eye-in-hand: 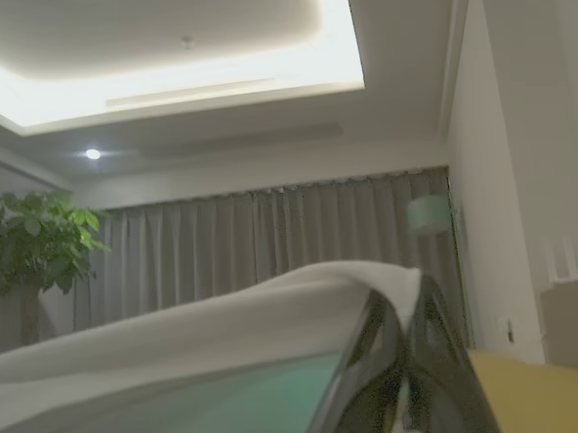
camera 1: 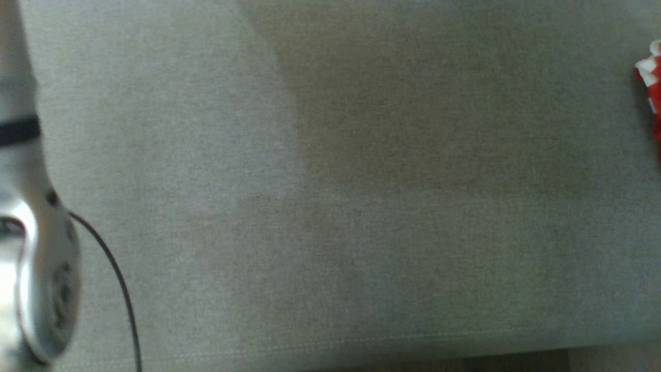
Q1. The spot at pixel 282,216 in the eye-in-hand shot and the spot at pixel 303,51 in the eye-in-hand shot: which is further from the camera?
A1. The spot at pixel 282,216 in the eye-in-hand shot is further away.

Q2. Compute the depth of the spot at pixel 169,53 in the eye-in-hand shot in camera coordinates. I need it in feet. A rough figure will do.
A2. Roughly 10 feet from the viewpoint.

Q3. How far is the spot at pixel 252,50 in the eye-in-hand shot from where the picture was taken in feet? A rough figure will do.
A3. 10 feet from the camera.

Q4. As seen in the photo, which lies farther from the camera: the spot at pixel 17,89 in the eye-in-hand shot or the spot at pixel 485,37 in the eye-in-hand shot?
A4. That's the spot at pixel 17,89 in the eye-in-hand shot.

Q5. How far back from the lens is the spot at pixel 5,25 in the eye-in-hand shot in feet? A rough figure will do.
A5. Close to 9 feet.

